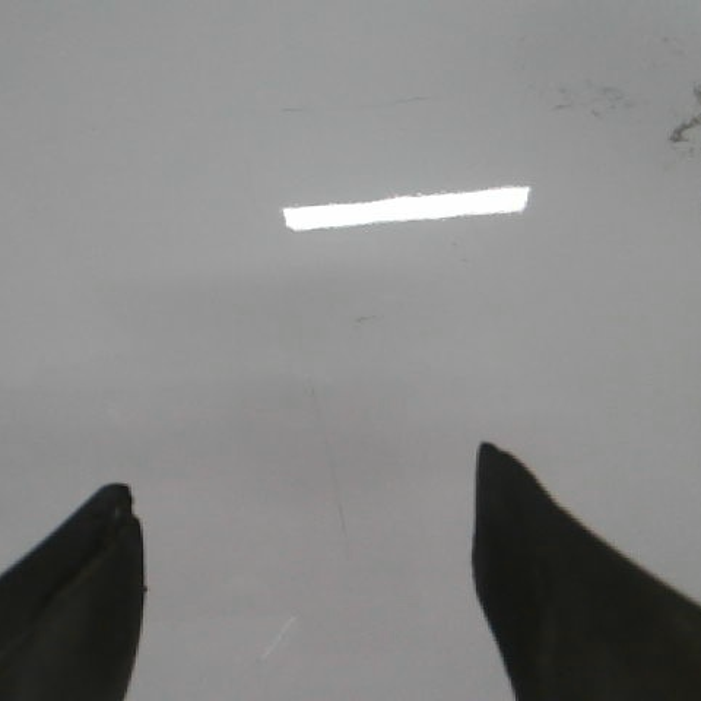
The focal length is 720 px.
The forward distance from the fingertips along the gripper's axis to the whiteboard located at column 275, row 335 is 23 centimeters.
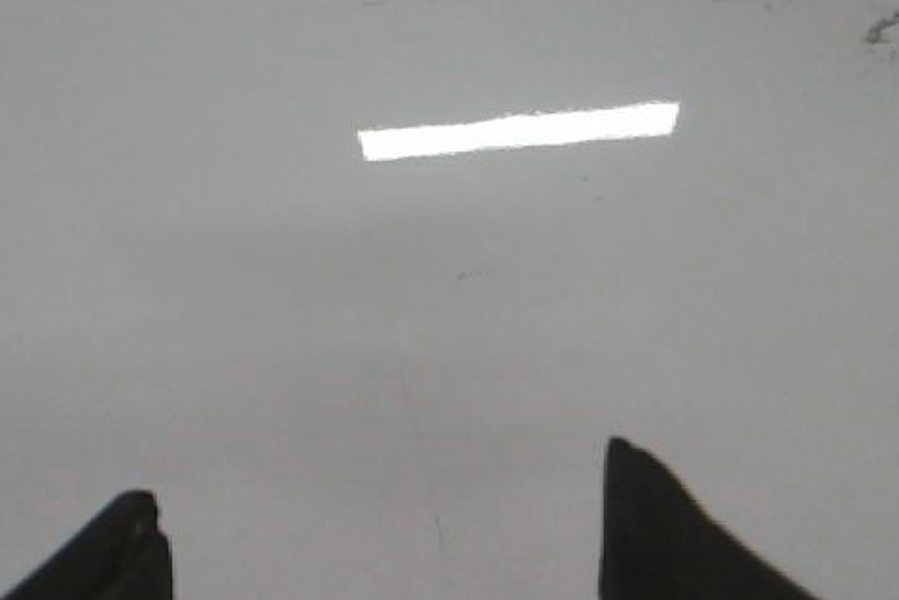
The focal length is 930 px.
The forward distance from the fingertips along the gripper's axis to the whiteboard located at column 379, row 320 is 23 centimeters.
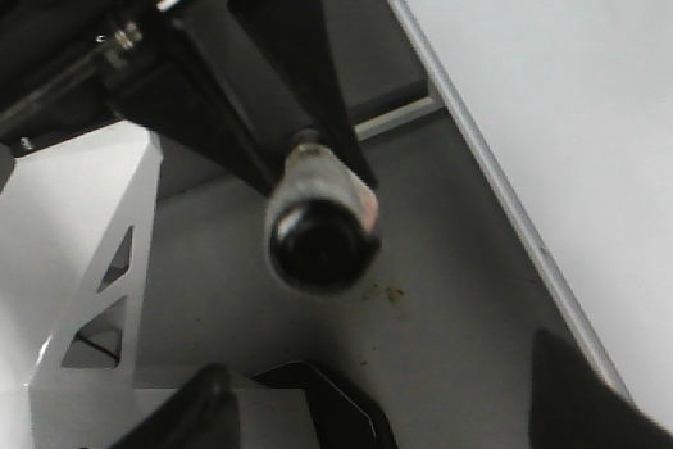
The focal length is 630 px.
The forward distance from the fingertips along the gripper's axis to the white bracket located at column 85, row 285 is 33 centimeters.
